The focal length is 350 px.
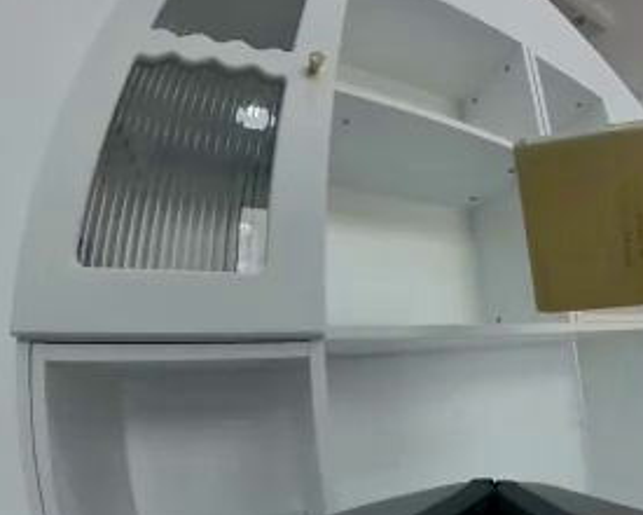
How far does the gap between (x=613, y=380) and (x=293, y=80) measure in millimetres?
849

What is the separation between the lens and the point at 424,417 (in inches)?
23.19

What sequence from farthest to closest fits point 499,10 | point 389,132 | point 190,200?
point 499,10 → point 389,132 → point 190,200

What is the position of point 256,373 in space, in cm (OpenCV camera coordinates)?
(-10.8, 17.4, 56.5)

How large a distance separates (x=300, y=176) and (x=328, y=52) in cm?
19.3

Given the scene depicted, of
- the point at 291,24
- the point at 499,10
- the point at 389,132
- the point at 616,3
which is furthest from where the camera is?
the point at 616,3

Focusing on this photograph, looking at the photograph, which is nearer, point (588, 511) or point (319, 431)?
point (588, 511)

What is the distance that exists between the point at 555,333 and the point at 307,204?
0.392 meters

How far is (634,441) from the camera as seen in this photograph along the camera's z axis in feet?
1.608

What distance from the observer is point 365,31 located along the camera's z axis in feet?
2.274

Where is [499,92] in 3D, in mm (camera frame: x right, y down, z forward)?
(355, -383, 694)

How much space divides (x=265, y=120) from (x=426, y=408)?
0.525 m

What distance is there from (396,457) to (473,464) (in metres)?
0.169

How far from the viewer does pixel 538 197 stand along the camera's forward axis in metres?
0.268

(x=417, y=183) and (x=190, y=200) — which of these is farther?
(x=417, y=183)

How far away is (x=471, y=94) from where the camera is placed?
80.0 centimetres

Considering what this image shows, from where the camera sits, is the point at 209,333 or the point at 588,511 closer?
the point at 588,511

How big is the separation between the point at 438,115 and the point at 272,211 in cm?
28.9

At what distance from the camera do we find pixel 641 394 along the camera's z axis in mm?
496

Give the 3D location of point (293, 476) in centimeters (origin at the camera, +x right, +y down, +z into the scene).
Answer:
(-6.7, 33.3, 51.9)

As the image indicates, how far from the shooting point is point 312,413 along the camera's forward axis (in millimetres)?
350

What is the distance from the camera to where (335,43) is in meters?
0.475

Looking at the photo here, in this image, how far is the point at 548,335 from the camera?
47.0cm
